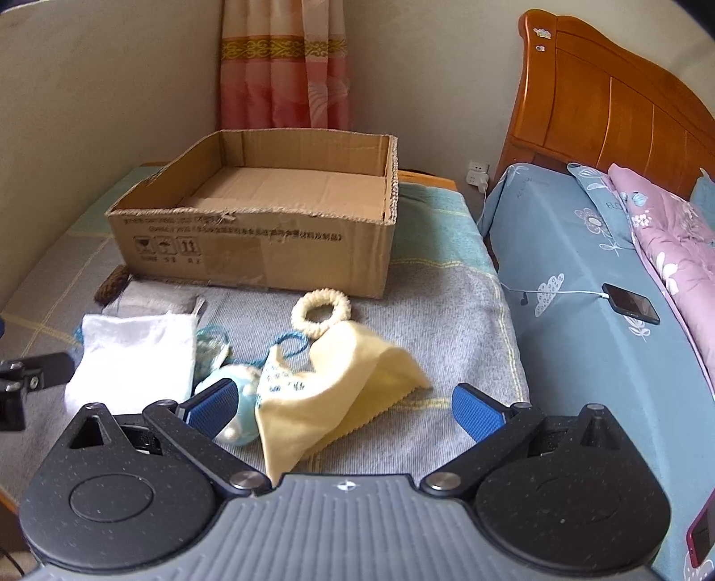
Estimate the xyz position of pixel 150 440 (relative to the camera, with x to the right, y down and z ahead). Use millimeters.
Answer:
(-57, 39, 79)

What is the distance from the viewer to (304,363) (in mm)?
239

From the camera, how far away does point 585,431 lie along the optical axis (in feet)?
0.221

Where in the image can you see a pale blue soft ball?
[247, 410]

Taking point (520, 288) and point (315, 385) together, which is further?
point (520, 288)

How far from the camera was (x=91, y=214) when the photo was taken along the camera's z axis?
0.374m

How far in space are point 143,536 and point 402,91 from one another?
4.320 ft

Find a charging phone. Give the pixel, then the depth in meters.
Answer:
[630,304], 0.483 meters

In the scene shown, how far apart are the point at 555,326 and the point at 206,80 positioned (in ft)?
3.394

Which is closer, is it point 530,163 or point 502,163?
point 530,163

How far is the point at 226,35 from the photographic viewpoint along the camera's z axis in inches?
24.00

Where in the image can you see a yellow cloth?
[331,402]

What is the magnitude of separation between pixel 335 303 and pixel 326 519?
221 mm

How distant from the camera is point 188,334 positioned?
0.193 metres

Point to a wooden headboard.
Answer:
[626, 103]

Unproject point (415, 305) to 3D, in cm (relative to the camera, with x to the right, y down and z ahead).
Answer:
(5.8, -0.1, 28.2)

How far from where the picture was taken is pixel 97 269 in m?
0.295

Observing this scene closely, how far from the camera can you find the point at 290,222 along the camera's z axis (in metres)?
0.231

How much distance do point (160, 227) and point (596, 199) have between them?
1093 mm

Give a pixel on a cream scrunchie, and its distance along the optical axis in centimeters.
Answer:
(321, 309), 27.2 centimeters

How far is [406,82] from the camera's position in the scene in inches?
39.51

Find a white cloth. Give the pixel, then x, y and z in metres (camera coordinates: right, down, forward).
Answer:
(134, 358), at (-0.146, 0.035, 0.193)

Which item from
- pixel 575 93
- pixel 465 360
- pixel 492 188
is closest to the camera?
pixel 465 360
